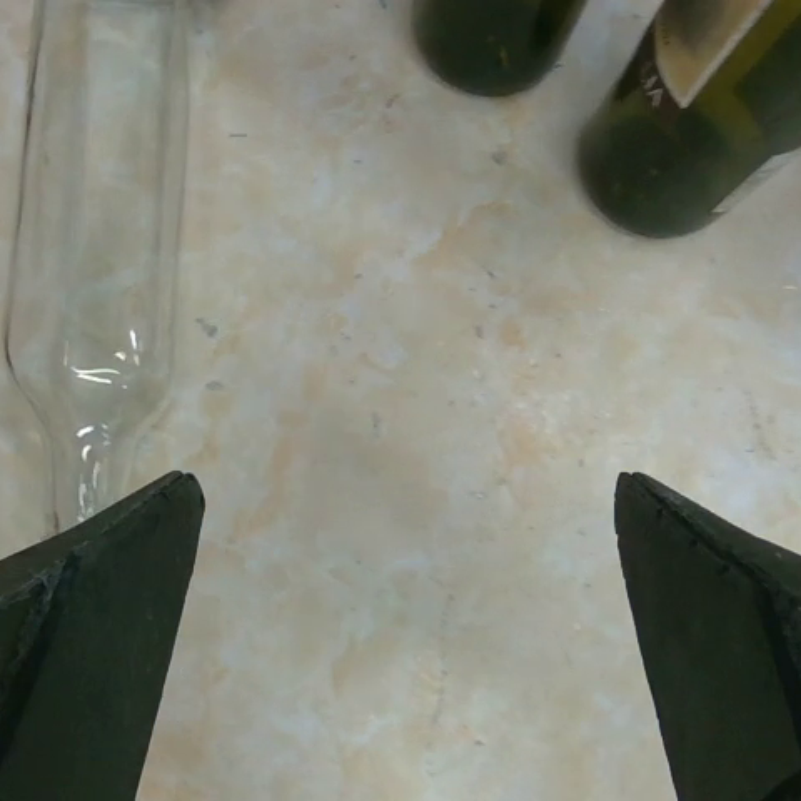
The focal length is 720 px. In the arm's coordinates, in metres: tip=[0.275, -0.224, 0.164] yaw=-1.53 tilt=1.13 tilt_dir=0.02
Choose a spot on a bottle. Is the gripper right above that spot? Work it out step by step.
Bottle: at (489, 40)
Where the gripper would land: (386, 541)
Gap right in the picture ≈ 0.039 m
Gap up in the picture ≈ 0.204 m
Picture right, in the arm's axes = (cos(yaw), sin(yaw)) = (cos(-1.53), sin(-1.53)) = (0.041, -0.999)
Picture up, in the arm's axes = (-sin(yaw), cos(yaw)) = (0.999, 0.041)
Move = gap right × picture right + gap up × picture up = 0.039 × (0.041, -0.999) + 0.204 × (0.999, 0.041) = (0.205, -0.031) m
Goal = tip + move = (0.275, -0.224) + (0.205, -0.031) = (0.480, -0.255) m
Length of the move = √(0.205² + (-0.031)²) = 0.207 m
Lined up (within 0.02 m)? 0.207 ≥ 0.02, so no
